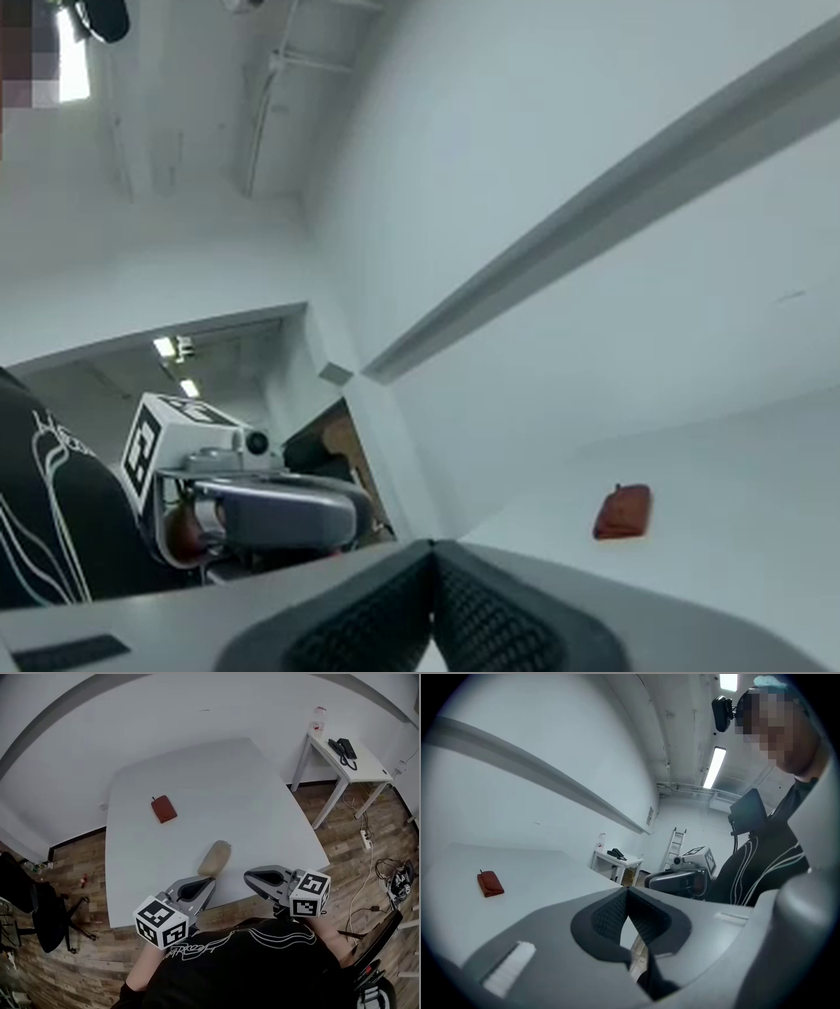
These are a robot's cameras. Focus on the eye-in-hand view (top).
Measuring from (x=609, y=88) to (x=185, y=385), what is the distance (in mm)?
5918

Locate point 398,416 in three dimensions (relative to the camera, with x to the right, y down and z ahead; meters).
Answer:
(-0.150, 0.541, 2.294)

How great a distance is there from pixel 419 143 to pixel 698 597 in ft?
5.20

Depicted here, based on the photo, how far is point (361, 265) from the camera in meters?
1.98

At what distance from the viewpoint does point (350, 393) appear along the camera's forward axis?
2424 millimetres

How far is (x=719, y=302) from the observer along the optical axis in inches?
28.89

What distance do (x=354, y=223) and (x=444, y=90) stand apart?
0.94m

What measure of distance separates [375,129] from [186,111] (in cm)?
125.7

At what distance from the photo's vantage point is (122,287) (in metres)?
1.84

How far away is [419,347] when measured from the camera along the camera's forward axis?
1.93 metres

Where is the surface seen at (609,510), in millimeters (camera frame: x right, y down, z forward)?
(328, 299, 508)

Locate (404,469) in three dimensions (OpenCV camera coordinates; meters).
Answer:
(-0.103, 0.878, 2.186)

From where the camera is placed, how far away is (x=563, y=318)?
115.2 cm

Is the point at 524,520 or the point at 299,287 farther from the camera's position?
the point at 299,287

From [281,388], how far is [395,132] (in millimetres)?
4150

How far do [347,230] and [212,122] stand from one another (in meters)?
1.18

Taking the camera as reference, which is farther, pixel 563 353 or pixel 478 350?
pixel 478 350

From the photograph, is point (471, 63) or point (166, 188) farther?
point (166, 188)

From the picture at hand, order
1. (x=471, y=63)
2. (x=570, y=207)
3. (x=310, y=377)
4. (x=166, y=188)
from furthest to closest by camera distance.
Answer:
1. (x=310, y=377)
2. (x=166, y=188)
3. (x=471, y=63)
4. (x=570, y=207)

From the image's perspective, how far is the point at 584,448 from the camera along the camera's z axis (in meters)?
1.04

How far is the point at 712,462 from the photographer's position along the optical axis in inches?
21.00

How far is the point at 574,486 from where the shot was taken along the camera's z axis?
0.75m

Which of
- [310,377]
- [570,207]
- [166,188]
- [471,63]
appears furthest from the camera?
[310,377]
